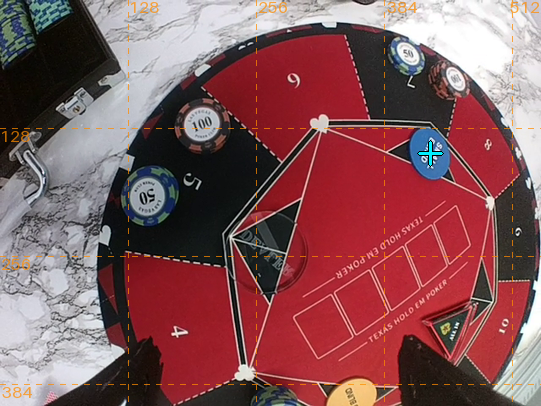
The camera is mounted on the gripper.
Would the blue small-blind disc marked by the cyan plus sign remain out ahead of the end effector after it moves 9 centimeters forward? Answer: Yes.
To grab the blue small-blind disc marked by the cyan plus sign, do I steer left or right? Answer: Right.
